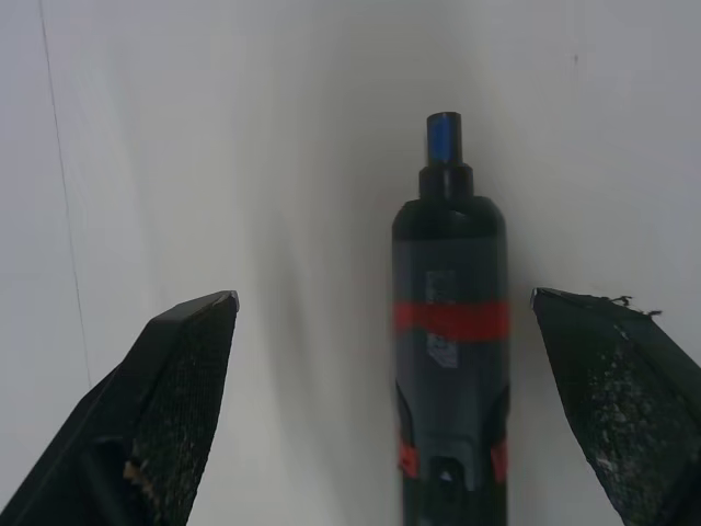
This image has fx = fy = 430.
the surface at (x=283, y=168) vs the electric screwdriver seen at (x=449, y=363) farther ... the surface at (x=283, y=168)
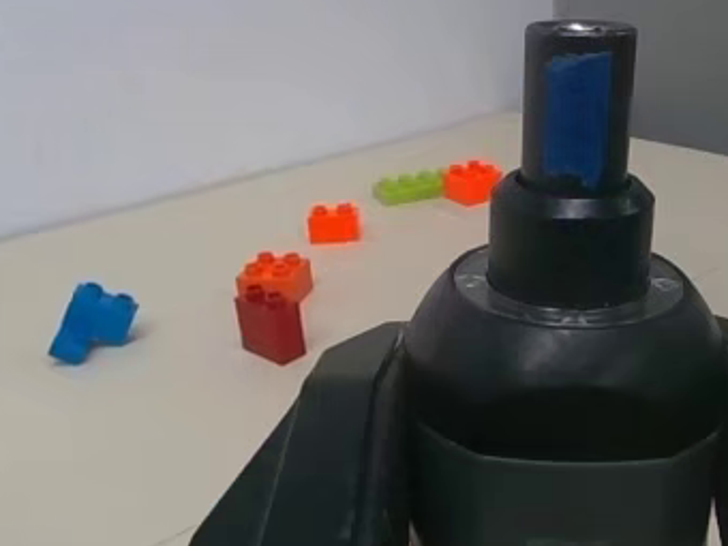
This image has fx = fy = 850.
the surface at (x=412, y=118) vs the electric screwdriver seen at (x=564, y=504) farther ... the surface at (x=412, y=118)
